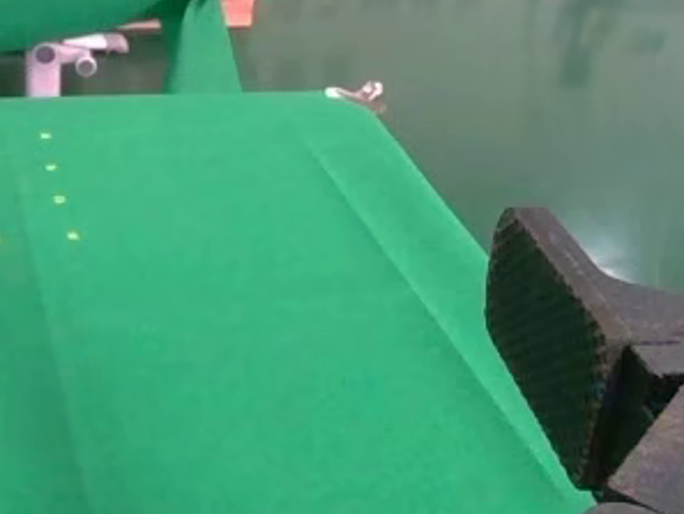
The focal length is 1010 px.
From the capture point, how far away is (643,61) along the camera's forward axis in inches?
103.92

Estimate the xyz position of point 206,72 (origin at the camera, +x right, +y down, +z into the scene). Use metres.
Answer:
(-0.196, -0.266, 1.434)

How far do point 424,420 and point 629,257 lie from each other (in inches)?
50.35

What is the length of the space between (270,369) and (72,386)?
6.07 inches

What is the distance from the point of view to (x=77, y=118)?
1.07 metres

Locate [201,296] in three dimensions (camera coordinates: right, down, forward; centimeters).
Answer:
(-12.0, 3.3, 85.3)

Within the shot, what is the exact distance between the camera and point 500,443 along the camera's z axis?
0.78m

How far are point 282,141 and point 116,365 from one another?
394 millimetres

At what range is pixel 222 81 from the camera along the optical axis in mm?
1432

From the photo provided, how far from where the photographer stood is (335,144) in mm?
1090

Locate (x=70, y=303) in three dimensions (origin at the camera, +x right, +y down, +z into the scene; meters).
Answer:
(-0.225, 0.039, 0.814)

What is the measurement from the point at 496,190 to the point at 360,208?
1144 mm

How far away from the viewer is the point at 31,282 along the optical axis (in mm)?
824

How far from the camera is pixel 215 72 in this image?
1435 mm

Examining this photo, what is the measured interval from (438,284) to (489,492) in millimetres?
223

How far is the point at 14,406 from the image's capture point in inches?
27.84

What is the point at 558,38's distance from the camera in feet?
8.83
